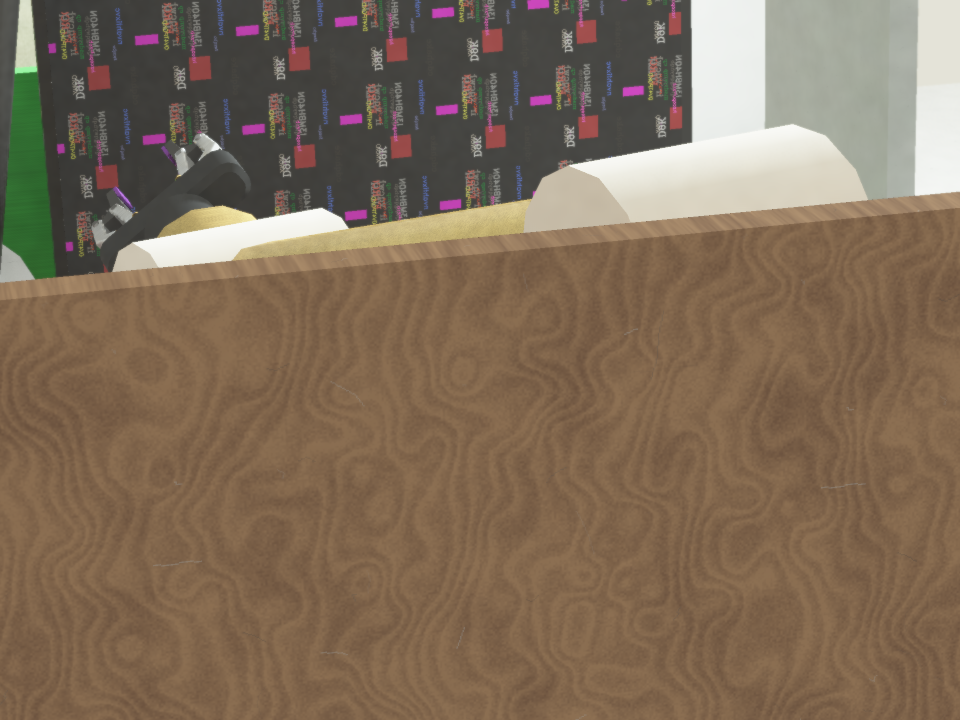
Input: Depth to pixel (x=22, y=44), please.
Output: 3.14 m
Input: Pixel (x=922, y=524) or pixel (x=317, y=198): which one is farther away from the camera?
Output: pixel (x=317, y=198)
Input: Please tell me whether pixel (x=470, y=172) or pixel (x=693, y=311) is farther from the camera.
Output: pixel (x=470, y=172)
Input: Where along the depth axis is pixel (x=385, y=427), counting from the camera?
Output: 0.93 m
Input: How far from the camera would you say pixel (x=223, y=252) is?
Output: 1.43 m
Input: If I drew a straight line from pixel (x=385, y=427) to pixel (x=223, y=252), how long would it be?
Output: 0.51 m
